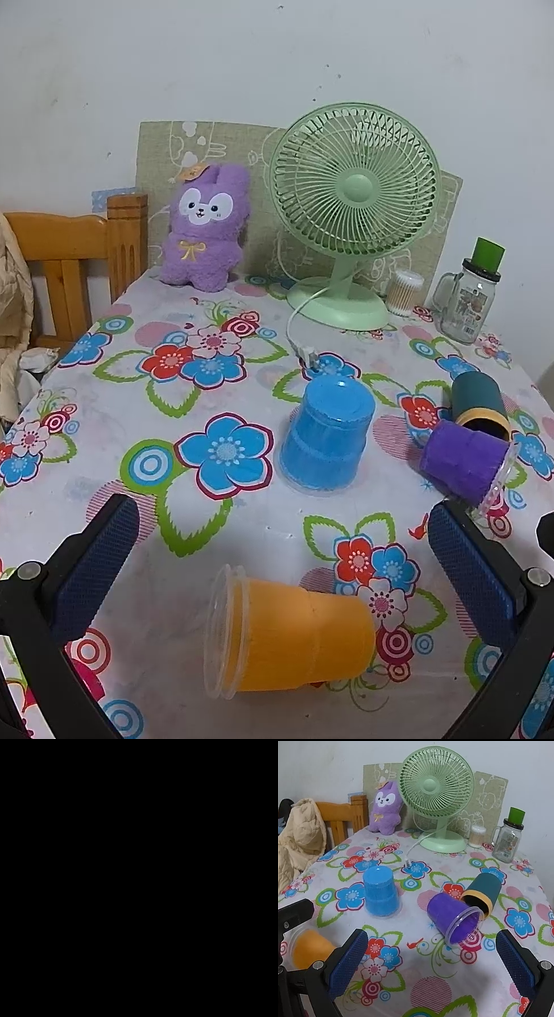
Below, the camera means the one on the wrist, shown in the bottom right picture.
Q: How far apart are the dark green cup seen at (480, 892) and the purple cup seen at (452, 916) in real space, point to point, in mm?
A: 88 millimeters
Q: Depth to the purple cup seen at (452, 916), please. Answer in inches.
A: 8.7 inches
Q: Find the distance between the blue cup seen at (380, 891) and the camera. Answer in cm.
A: 25.8 centimeters
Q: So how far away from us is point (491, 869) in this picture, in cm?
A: 44.5 centimeters
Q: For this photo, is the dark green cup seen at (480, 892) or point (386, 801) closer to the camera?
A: The dark green cup seen at (480, 892)
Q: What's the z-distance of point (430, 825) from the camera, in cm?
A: 64.4 centimeters
